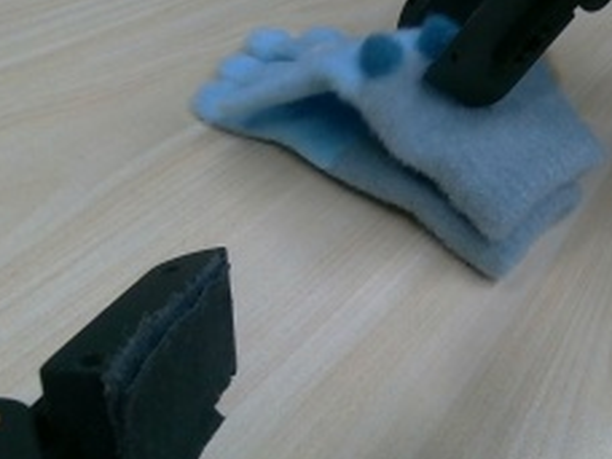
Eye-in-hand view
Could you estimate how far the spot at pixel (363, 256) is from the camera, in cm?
17.9 cm
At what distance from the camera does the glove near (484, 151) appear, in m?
0.163 m
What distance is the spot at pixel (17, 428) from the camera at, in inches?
2.6 in
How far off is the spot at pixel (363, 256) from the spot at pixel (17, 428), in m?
0.123 m
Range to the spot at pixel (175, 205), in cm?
18.5 cm
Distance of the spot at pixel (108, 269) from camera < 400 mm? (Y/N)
Y
